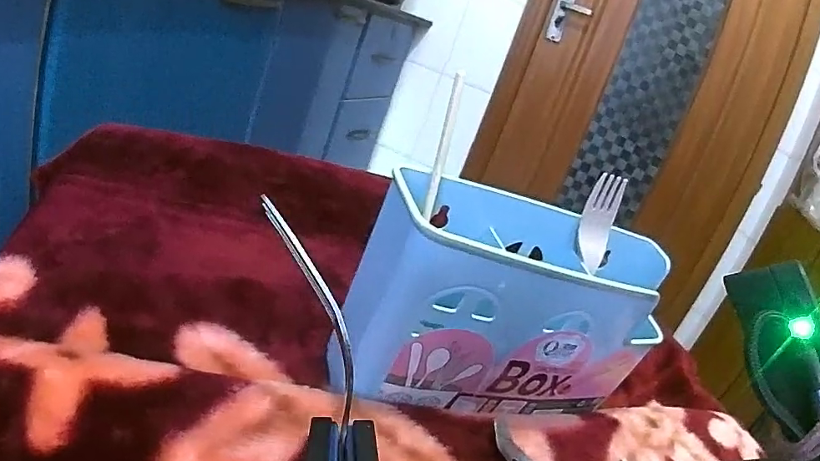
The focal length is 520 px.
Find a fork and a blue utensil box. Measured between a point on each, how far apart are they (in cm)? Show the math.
Fork: pixel (606, 196), depth ≈ 27.0 cm
Blue utensil box: pixel (453, 321), depth ≈ 23.2 cm
Gap in the image plane ≈ 12.5 cm
Depth gap = 27.0 - 23.2 = 3.8 cm
Distance = √(gap in the image plane² + depth gap²) = √(12.5² + 3.8²) = 13.1 cm
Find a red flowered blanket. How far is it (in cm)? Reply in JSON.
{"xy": [109, 400], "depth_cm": 20.2}
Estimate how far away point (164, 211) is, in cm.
35.0
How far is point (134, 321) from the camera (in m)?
0.266
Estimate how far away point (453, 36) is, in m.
1.398
